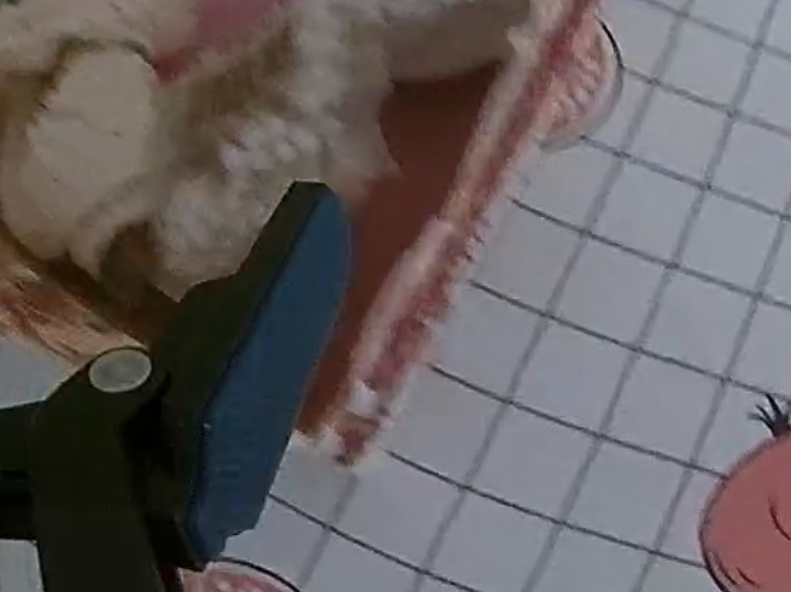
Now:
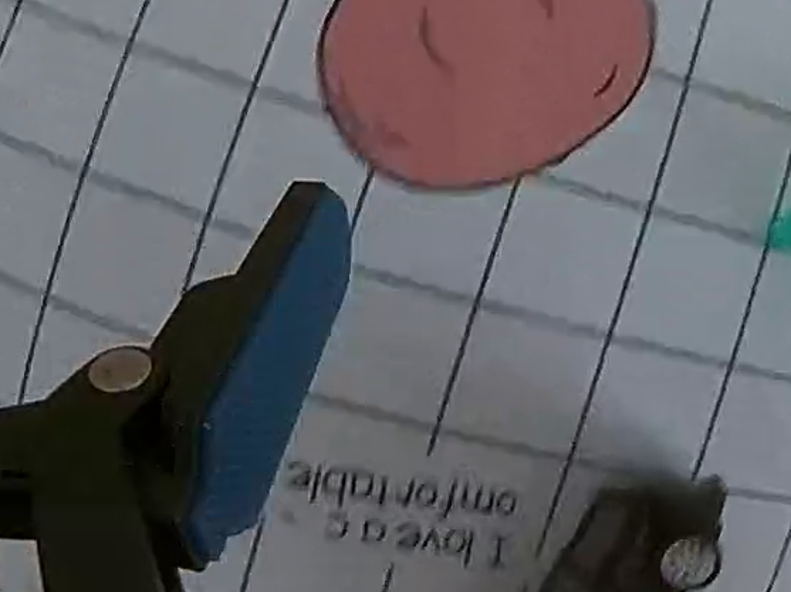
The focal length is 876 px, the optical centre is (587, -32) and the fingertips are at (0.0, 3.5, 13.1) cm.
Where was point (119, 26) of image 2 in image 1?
[550, 510]
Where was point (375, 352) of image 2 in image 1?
out of view
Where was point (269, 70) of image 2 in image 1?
[665, 541]
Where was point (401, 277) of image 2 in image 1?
out of view
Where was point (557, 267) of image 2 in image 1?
out of view
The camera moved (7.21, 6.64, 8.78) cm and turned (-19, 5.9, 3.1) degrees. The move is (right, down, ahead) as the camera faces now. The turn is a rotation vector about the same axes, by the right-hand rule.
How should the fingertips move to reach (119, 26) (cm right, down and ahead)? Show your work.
In image 1: (550, 510)
Lens distortion: too large to triangulate
Depth: about 17.0 cm
Right of the camera: about -10.1 cm
Down from the camera: about 1.2 cm
From the fingertips = (right, down, depth) - fingertips = (-10.1, 1.2, 17.0) - (0.0, 3.5, 13.1) = (-10.1, -2.3, 3.9) cm
Would closing now pinch that exact spot? no
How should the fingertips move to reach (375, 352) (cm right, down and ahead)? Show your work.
In image 1: out of view, so can't triangulate
Depth: about 16.7 cm
Right of the camera: about -4.4 cm
Down from the camera: about 8.0 cm
From the fingertips = (right, down, depth) - fingertips = (-4.4, 8.0, 16.7) - (0.0, 3.5, 13.1) = (-4.4, 4.5, 3.6) cm
Would closing now pinch that exact spot? no
